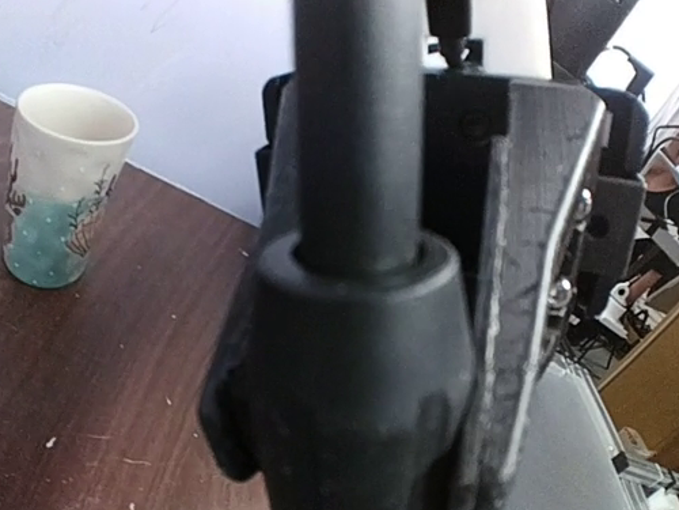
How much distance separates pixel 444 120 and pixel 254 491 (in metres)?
0.279

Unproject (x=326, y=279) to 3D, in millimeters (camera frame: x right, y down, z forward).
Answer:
(-1, 2, 43)

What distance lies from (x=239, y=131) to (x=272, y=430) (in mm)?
569

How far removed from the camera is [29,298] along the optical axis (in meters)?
0.298

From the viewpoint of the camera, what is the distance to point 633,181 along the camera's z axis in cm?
9.5

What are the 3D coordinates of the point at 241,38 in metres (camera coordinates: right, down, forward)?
(-0.122, -0.267, 0.515)

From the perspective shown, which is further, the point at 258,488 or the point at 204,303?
the point at 204,303

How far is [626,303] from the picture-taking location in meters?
1.088

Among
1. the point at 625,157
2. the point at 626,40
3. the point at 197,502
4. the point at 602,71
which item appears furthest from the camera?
the point at 626,40

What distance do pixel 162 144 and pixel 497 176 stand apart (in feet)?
1.938

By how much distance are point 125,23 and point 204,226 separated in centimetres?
29.5

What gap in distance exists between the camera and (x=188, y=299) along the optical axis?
398 millimetres

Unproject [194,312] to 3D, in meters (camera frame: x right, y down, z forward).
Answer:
(-0.129, 0.049, 0.390)

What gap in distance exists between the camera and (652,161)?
0.528 m

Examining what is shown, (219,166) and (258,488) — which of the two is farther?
(219,166)

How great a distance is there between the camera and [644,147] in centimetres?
9.4

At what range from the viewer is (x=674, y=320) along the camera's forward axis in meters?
2.261

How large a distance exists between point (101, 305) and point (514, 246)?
353mm

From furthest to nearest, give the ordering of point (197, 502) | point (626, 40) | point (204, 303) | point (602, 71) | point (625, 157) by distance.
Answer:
point (626, 40) → point (204, 303) → point (602, 71) → point (197, 502) → point (625, 157)

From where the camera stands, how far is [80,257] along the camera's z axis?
1.057 ft

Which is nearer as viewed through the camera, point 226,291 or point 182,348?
point 182,348

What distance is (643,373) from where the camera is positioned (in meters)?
2.347

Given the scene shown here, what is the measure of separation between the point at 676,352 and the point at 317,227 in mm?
2986
